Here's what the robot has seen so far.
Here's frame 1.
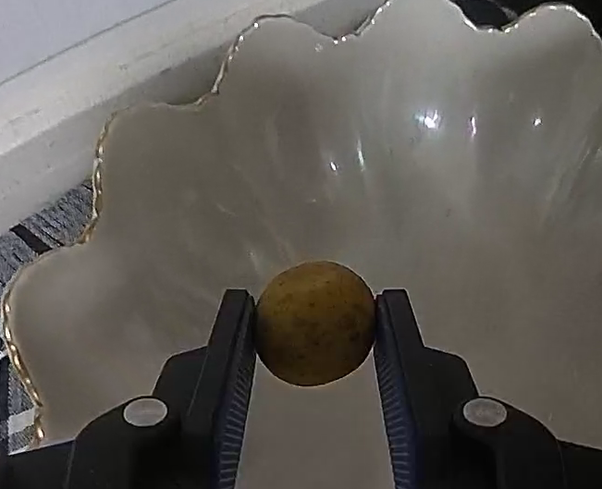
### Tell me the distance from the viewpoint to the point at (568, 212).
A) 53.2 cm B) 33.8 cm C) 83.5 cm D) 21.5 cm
D

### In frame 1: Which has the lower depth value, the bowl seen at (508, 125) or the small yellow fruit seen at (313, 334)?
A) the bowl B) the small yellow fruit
B

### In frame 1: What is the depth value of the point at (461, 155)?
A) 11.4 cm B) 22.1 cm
B

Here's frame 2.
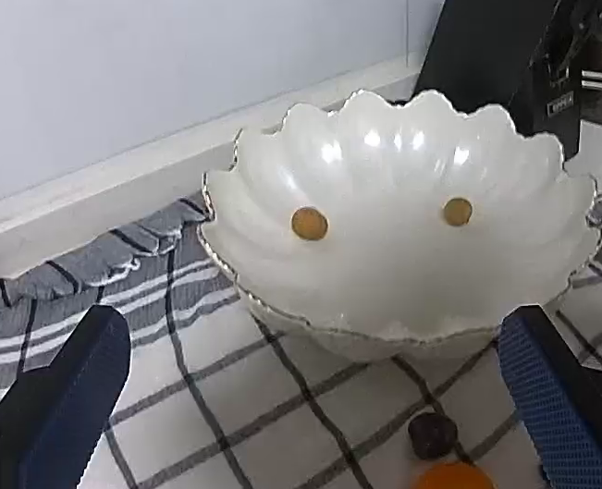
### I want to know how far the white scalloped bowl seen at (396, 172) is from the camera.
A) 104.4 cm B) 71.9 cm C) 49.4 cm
C

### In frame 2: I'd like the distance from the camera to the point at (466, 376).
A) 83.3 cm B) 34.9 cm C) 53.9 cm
B

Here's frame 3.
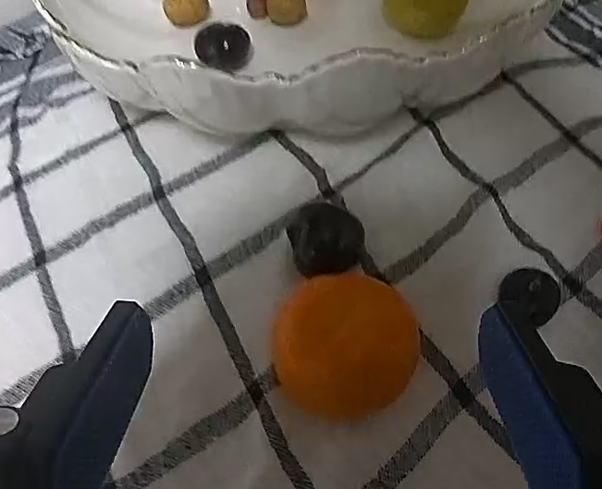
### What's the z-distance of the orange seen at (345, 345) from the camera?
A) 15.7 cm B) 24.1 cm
A

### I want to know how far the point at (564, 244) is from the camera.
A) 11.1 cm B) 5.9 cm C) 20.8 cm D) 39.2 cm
C

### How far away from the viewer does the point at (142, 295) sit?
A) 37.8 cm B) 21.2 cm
B

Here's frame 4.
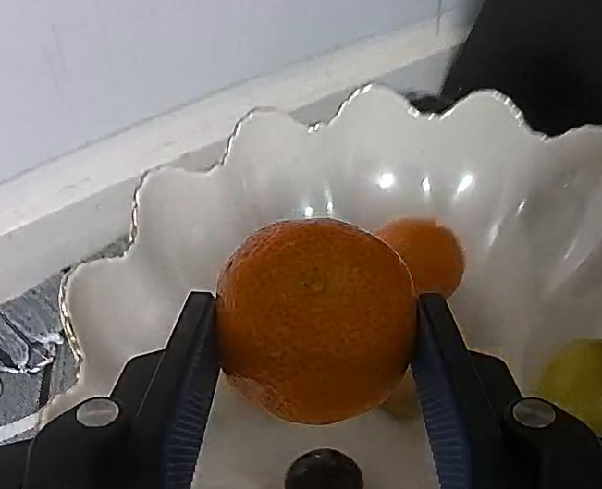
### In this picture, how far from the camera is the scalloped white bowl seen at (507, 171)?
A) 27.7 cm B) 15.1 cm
A

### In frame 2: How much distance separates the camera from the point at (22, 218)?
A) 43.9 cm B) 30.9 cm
A

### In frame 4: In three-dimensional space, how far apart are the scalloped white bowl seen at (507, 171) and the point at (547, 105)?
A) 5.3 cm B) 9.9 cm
A

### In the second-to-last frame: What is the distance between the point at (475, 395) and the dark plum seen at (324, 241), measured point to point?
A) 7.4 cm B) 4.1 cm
A

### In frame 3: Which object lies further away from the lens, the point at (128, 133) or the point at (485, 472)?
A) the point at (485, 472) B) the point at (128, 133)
B

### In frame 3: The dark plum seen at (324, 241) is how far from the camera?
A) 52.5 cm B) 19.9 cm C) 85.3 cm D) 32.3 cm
B

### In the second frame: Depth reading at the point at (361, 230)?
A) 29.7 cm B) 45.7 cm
B

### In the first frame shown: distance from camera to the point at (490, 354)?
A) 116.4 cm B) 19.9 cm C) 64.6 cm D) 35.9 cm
B

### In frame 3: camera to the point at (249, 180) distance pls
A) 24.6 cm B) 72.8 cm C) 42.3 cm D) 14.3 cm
A

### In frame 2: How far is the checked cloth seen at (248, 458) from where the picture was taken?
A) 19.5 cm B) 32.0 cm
B

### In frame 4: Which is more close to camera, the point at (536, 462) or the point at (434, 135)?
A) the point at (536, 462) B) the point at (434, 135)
A

